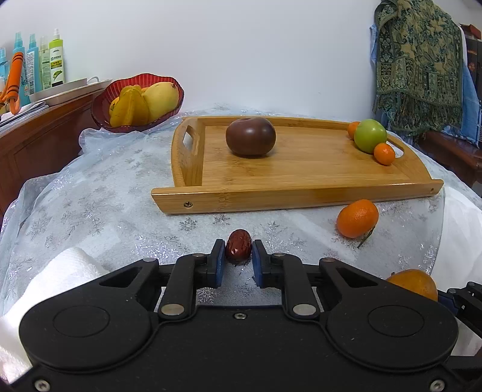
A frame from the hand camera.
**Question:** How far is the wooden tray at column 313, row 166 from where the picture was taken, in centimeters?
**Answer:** 28.1 centimeters

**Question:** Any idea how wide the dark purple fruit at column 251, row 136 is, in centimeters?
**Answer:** 6.4 centimeters

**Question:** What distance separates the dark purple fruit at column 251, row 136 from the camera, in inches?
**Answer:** 10.7 inches

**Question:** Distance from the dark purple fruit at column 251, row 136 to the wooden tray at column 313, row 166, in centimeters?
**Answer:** 8.9 centimeters

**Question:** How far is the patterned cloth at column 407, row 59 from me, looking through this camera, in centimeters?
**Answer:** 51.5 centimeters

